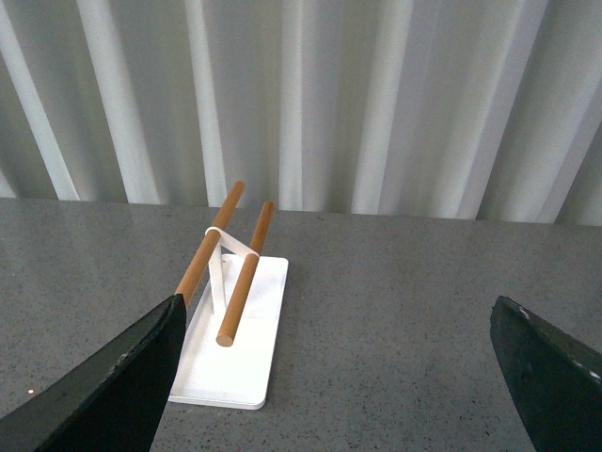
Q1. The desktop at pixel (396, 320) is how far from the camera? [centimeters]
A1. 48.0 cm.

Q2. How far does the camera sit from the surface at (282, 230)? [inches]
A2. 26.3 in.

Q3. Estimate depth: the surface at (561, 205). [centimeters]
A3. 70.6 cm.

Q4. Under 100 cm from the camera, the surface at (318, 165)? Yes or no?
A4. Yes.

